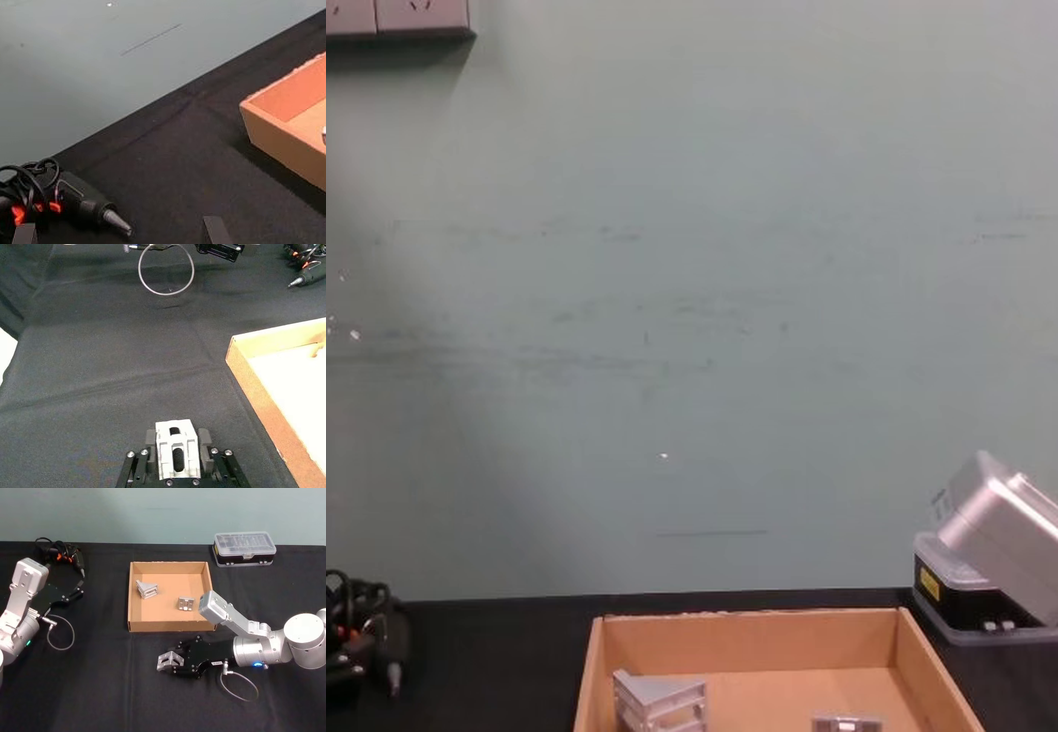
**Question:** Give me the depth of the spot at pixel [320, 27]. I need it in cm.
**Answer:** 47.7

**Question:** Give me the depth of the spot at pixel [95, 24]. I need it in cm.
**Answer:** 66.7

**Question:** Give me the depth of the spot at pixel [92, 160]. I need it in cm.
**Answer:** 40.1

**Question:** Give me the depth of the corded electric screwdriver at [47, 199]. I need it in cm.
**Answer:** 32.6

